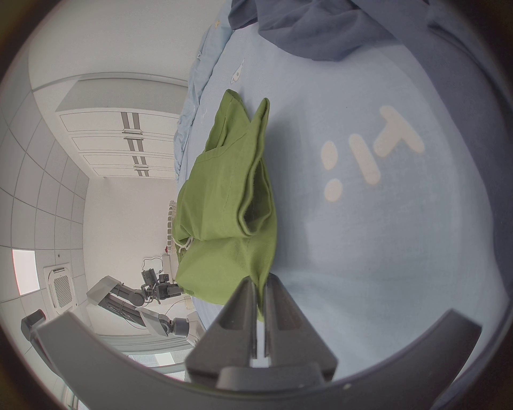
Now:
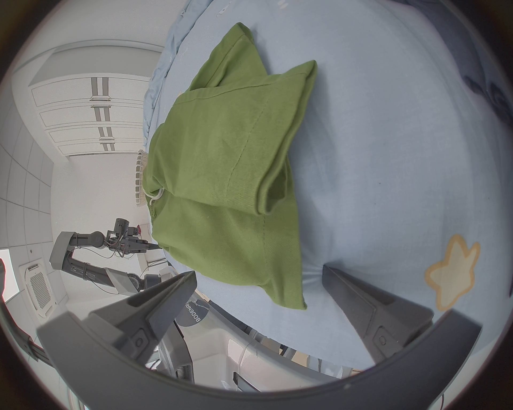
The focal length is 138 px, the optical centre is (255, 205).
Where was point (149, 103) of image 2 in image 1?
[178, 146]
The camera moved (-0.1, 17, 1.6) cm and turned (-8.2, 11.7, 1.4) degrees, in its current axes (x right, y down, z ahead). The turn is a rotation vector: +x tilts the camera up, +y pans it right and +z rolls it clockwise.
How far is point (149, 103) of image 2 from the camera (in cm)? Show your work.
Match in image 1: (178, 146)
Lens distortion: too large to triangulate
Depth ≈ 64.5 cm
